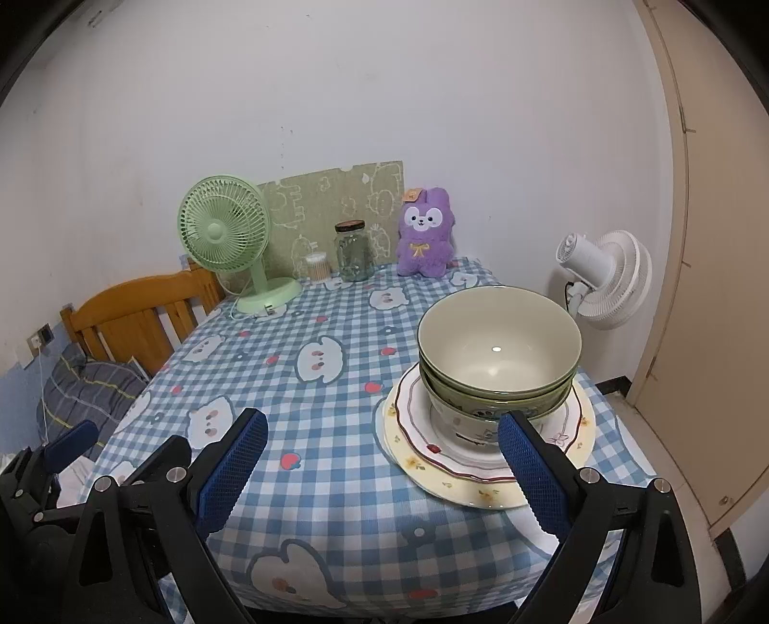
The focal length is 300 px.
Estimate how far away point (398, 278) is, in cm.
70.0
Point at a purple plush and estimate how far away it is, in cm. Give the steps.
Location: (426, 250)
Edge pixels: (399, 231), (450, 232)
Span in the image = √((450 - 399)² + (232 - 231)²) = 51 px
Real span ≈ 11.9 cm
Distance = focal length · real span / span in the image = 300 · 11.9 / 51 = 70.0 cm
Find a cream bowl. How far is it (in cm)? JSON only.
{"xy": [498, 343], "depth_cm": 25.5}
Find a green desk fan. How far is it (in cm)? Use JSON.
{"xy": [222, 213], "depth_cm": 48.0}
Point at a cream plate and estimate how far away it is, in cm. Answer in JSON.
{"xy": [503, 495], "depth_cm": 17.8}
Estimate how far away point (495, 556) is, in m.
0.167
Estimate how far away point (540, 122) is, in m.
0.582
